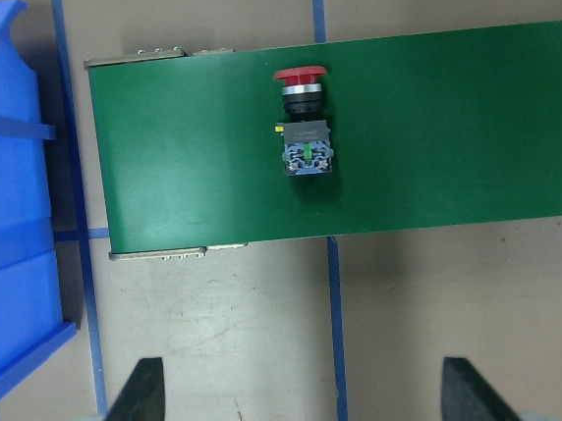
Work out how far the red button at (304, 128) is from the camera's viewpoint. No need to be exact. ~340 mm
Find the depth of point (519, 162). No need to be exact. ~356 mm
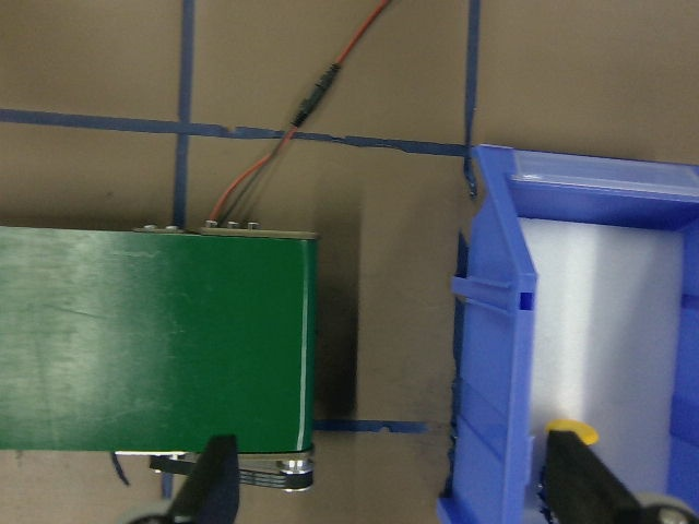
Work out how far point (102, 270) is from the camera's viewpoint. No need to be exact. ~344 mm
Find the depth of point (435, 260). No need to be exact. ~432 mm
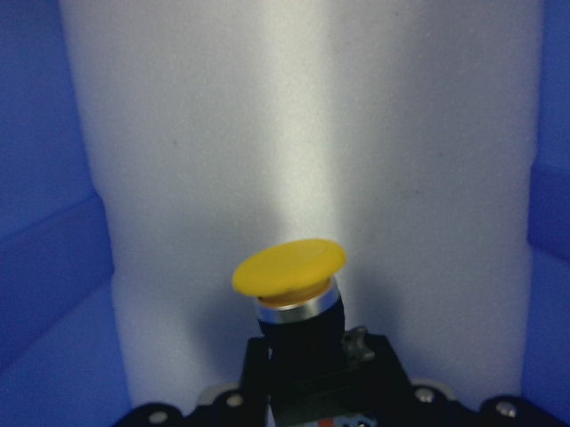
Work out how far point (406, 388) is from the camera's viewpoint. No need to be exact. ~117 mm
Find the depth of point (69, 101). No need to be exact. ~153 mm
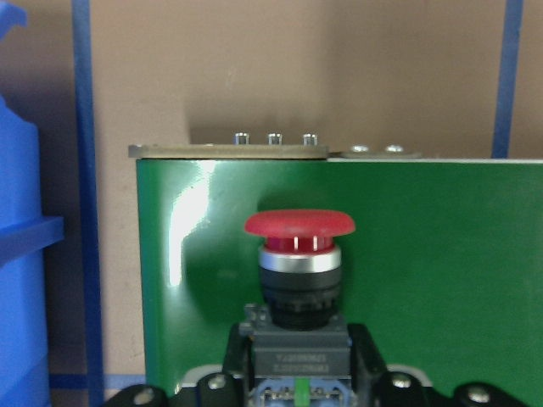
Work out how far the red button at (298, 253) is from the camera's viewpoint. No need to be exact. ~130 mm
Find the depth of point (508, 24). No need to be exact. ~220 mm
